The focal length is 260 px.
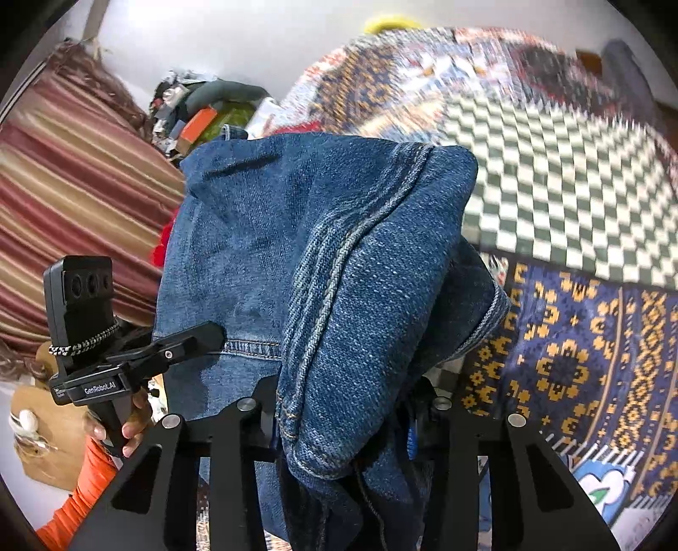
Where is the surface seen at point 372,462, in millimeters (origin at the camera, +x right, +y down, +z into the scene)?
(10, 58, 70)

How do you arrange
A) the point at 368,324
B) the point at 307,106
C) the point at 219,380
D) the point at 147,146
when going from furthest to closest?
the point at 147,146 → the point at 307,106 → the point at 219,380 → the point at 368,324

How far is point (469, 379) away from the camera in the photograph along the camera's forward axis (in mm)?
155

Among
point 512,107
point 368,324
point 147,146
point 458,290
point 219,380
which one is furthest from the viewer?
point 147,146

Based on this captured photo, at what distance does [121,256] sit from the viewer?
3.984 feet

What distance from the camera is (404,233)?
65 millimetres

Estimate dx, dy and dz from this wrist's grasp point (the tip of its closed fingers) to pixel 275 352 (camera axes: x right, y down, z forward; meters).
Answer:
(-0.036, -0.002, 0.000)

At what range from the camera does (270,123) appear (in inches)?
20.91

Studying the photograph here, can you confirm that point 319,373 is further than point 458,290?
No

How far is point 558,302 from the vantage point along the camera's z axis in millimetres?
134

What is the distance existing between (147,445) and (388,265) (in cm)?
8.3

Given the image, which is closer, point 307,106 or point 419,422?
point 419,422

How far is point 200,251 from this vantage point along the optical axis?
146mm

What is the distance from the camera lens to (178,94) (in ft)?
3.339

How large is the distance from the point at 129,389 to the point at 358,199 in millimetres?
161

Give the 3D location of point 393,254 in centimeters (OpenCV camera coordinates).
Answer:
(1.3, -0.8, 6.4)

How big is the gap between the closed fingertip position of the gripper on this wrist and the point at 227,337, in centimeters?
7.1

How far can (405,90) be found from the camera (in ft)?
1.082

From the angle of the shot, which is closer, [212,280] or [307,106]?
[212,280]

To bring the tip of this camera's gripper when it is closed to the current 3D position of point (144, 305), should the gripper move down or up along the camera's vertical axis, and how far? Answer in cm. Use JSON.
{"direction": "down", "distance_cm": 10.5}

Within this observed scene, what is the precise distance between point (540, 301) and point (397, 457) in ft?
0.477

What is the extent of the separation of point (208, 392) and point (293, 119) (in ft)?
1.760

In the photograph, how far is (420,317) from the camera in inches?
2.53

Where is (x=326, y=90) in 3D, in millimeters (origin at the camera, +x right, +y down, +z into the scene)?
(-34, -409, 432)

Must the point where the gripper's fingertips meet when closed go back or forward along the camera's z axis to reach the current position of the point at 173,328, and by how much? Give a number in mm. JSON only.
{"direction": "forward", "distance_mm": 30}

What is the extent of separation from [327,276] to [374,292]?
0.012 m

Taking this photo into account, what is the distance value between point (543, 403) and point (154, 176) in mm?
2020
